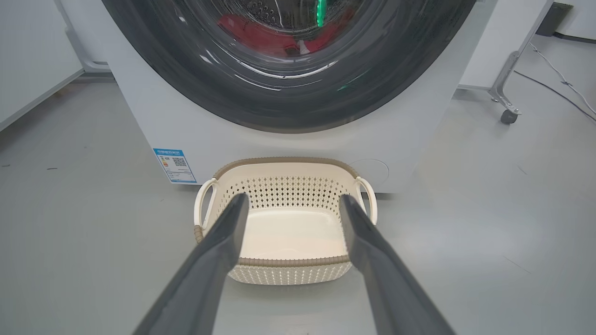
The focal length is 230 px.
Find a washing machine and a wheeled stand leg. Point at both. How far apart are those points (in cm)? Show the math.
Washing machine: pixel (257, 78), depth ≈ 36.3 cm
Wheeled stand leg: pixel (512, 112), depth ≈ 85.4 cm
Gap in the image plane ≈ 90.9 cm
Depth gap = 85.4 - 36.3 = 49.1 cm
Distance = √(gap in the image plane² + depth gap²) = √(90.9² + 49.1²) = 103.3 cm
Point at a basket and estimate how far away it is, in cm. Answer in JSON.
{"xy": [292, 252], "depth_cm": 47.3}
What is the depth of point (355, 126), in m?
0.430
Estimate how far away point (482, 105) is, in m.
0.999
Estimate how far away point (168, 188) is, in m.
0.598
